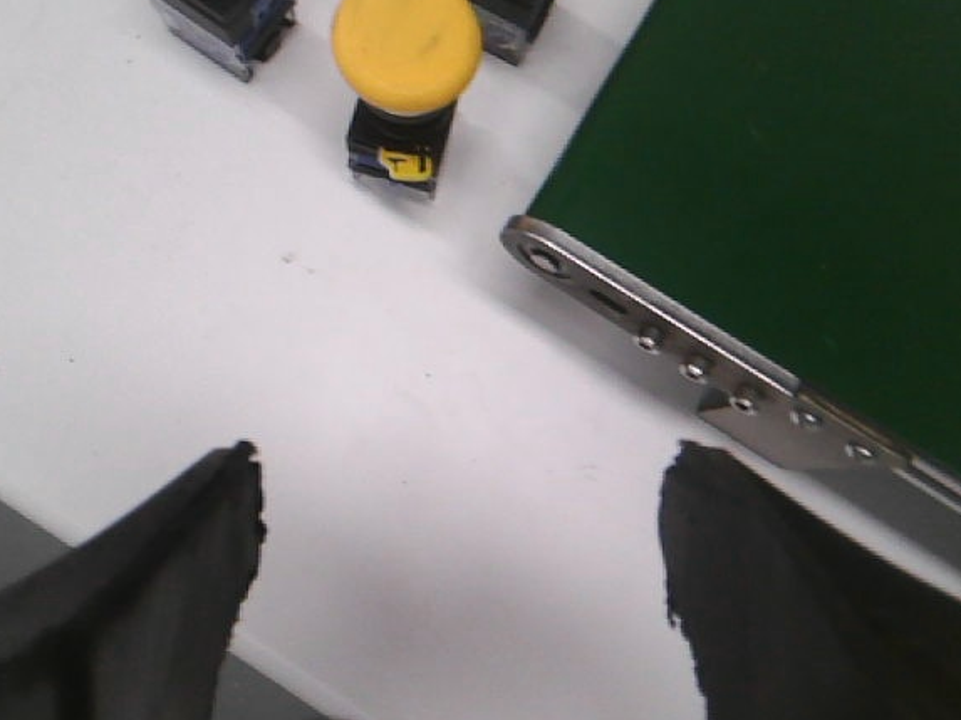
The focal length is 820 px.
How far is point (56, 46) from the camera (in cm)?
28.1
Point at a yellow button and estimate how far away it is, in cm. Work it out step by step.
Location: (405, 29)
Edge pixels: (332, 41), (480, 41)
Size in pixels = 480 - 332 = 148 px
Actual size: about 3.8 cm
Depth = focal length * actual size / size in pixels = 820 * 3.8 / 148 = 21.1 cm
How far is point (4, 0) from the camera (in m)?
0.282
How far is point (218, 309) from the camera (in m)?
0.269
